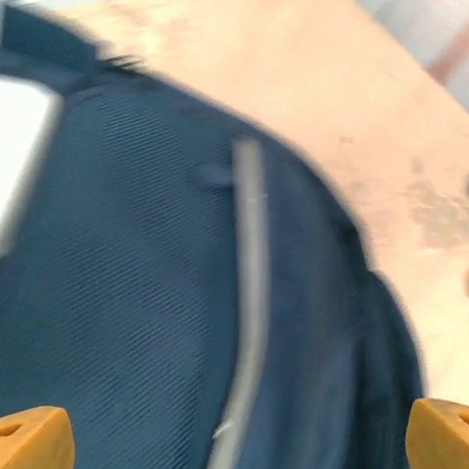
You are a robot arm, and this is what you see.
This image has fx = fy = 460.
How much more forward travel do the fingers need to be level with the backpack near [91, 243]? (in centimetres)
Around 13.8 centimetres to go.
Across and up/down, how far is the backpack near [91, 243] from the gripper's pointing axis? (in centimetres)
Move 7.4 centimetres left and 2.2 centimetres down.
